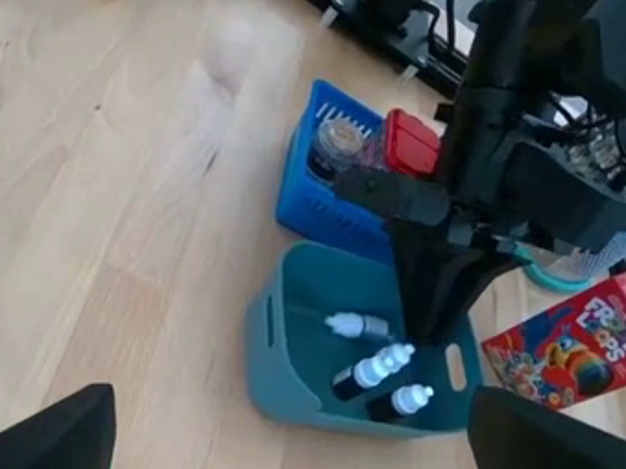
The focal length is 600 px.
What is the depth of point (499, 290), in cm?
55.6
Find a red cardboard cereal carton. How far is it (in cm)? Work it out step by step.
Location: (601, 342)
Endpoints: (563, 301), (606, 391)
Span in pixels = √((606 - 563)² + (391 - 301)²) = 100 px
True span ≈ 7.1 cm
Depth = focal length × true span / span in pixels = 600 × 7.1 / 100 = 42.6 cm
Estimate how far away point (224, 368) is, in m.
0.368
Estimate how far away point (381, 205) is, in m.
0.311
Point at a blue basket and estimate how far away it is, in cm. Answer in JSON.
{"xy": [333, 222], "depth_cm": 42.7}
